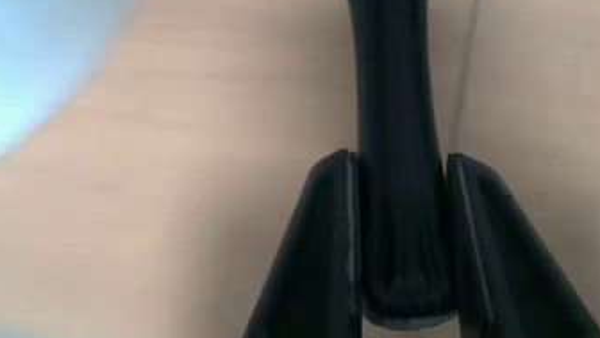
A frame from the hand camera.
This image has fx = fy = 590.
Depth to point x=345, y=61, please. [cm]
23.0 centimeters
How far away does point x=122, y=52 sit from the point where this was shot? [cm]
24.6 centimeters
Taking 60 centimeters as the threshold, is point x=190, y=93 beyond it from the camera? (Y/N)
N
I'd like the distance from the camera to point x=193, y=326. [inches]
7.4 inches
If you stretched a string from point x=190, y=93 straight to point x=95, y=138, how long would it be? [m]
0.039 meters
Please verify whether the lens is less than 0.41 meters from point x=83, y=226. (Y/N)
Y
